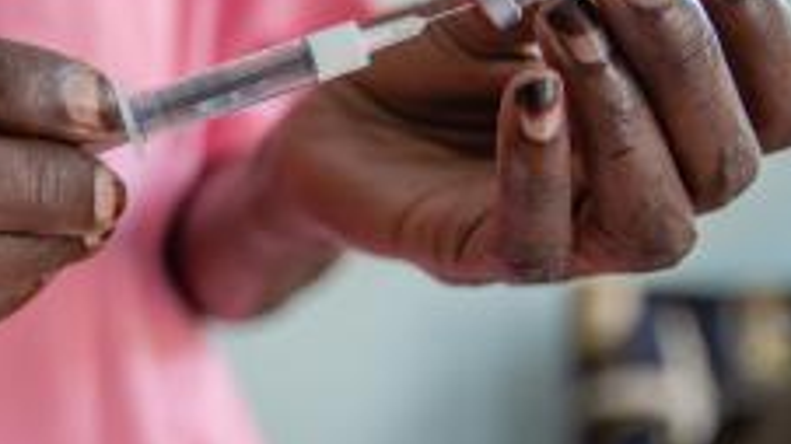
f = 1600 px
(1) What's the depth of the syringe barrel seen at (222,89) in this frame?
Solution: roughly 13.9 inches
